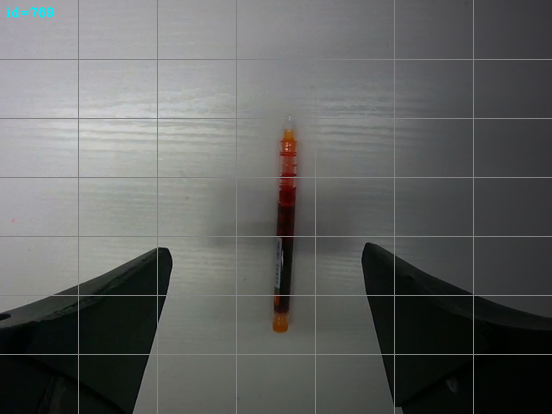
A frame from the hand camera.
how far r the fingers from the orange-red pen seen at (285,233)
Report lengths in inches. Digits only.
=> 1.7
